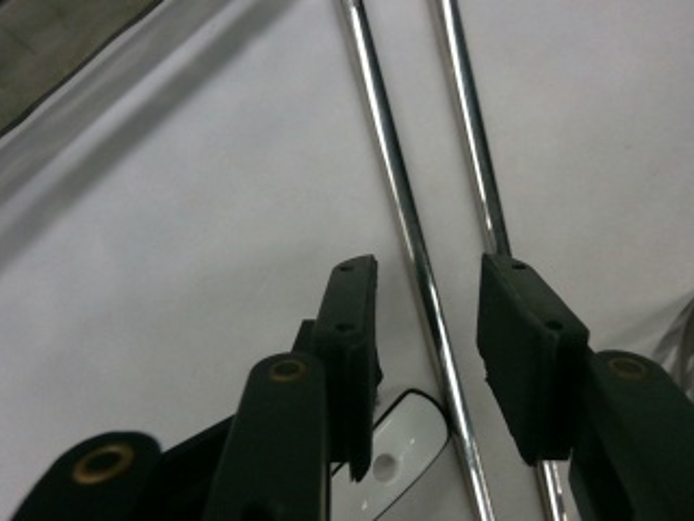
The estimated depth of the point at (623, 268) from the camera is 13 cm.
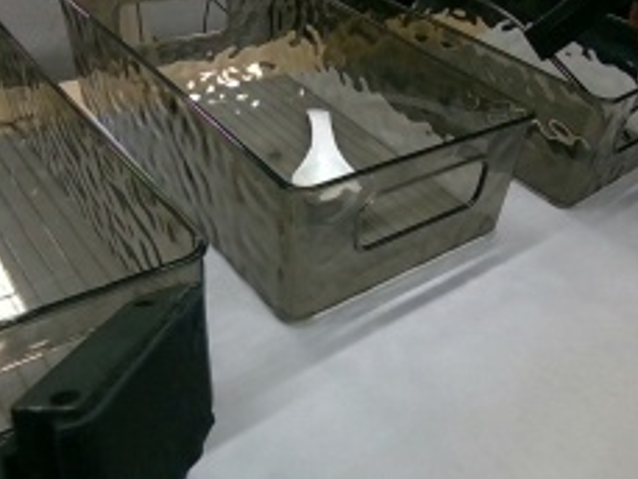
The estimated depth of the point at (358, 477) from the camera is 22 cm.
